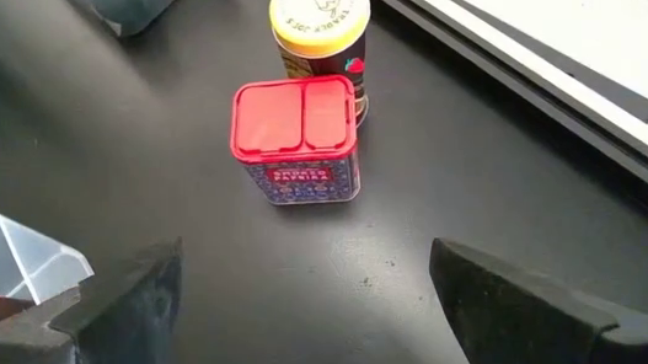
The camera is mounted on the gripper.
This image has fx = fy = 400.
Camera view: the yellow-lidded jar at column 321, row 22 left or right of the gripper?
right

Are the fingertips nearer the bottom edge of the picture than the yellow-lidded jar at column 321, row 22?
yes

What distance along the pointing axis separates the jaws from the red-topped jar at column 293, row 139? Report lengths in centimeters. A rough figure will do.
10 centimeters

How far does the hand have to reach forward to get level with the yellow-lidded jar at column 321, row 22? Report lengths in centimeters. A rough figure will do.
11 centimeters

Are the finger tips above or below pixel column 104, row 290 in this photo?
above

